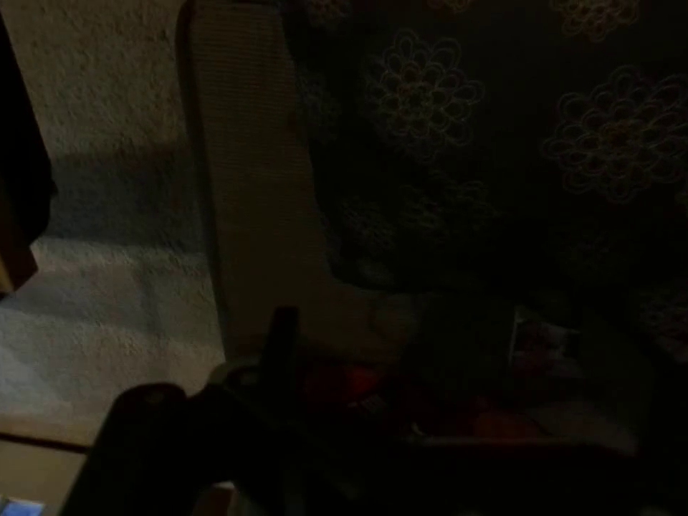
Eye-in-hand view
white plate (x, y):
No white plate in this image.
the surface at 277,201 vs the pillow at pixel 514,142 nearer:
The pillow at pixel 514,142.
